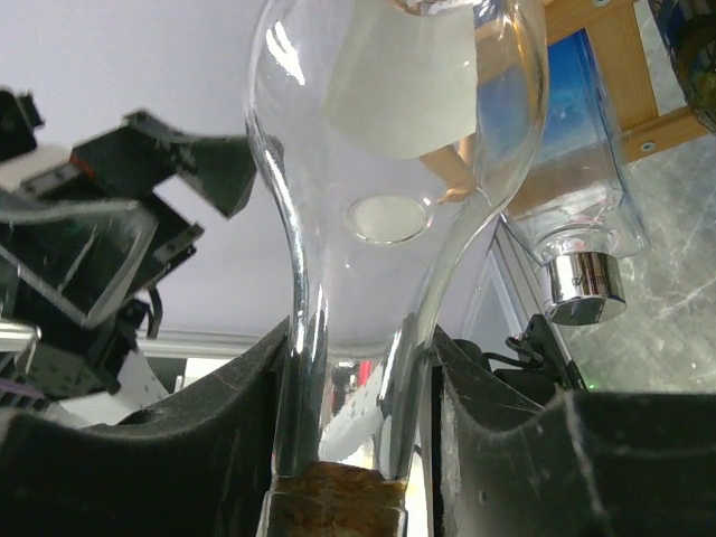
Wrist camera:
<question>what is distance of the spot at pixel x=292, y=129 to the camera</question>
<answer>Approximately 11.5 centimeters.</answer>
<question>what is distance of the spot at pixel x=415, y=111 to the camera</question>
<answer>Approximately 10.9 centimeters.</answer>
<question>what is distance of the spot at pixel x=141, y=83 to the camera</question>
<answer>Approximately 58.3 centimeters.</answer>
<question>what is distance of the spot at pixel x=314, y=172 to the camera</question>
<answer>Approximately 11.6 centimeters.</answer>
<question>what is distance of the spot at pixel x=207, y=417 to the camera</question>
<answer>Approximately 7.2 centimeters.</answer>
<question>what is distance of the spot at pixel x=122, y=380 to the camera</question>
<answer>Approximately 43.9 centimeters.</answer>
